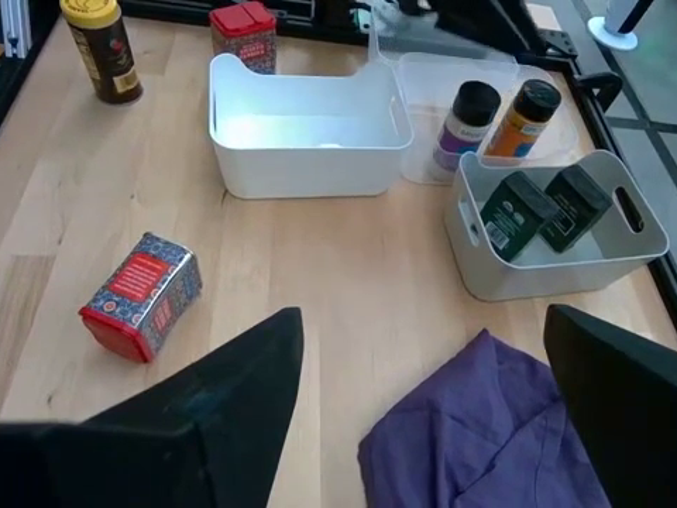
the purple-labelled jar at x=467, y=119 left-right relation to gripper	right
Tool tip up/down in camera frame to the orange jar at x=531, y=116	up
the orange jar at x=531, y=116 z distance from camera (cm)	48.8
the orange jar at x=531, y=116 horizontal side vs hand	right
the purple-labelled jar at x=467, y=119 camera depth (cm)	46.5
